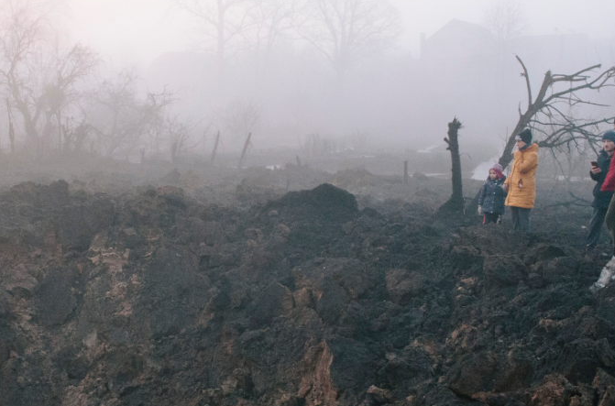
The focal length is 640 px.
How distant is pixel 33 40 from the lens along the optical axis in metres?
27.8

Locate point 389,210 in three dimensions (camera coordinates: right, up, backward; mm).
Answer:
(1627, -167, -13451)

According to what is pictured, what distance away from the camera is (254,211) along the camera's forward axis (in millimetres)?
11407

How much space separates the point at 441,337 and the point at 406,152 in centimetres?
2937

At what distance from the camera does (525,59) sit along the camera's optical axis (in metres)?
76.6

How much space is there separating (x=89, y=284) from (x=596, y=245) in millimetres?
6808

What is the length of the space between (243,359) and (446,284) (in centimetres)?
260

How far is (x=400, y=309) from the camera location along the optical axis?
297 inches

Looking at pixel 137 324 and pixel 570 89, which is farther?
pixel 570 89

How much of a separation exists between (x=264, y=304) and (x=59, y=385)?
2.73m

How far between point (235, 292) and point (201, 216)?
2.85 m

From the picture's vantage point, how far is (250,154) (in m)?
34.6

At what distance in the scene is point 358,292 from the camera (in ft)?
26.1

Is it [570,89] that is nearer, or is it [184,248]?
[184,248]

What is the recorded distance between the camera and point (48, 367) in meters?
7.66

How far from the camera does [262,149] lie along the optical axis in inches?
1481

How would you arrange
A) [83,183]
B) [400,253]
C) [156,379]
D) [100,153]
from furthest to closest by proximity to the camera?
1. [100,153]
2. [83,183]
3. [400,253]
4. [156,379]

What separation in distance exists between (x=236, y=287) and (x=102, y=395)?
7.52ft

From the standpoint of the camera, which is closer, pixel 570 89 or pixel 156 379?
pixel 156 379

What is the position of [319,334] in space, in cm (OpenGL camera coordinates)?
(11, -147, -710)

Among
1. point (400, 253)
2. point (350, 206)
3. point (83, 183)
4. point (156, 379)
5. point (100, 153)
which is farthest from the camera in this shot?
point (100, 153)

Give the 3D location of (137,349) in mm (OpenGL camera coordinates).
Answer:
(-2156, -1864, -7829)

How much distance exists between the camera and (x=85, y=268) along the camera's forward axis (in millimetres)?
9203
